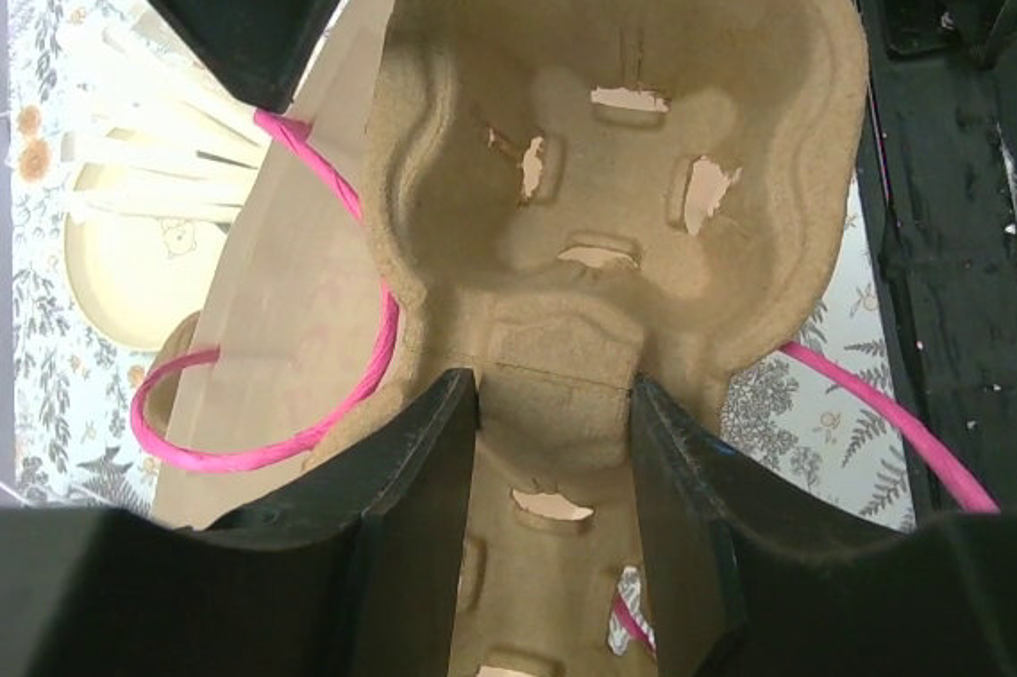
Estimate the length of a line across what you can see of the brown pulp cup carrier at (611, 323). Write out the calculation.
True span ≈ 8.0 cm
Edge pixels: (388, 284), (770, 351)
Span in the image = √((770 − 388)² + (351 − 284)²) = 388 px
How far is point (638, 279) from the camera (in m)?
0.175
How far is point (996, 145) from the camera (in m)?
0.400
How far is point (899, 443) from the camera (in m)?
0.399
